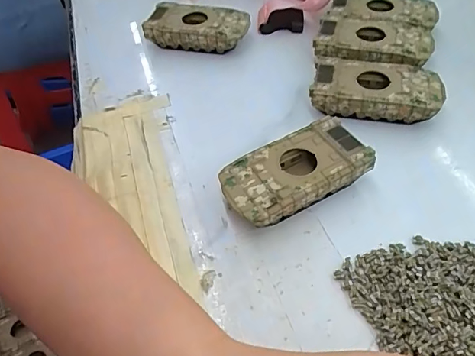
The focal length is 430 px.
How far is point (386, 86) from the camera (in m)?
0.325
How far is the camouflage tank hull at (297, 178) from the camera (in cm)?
29.0
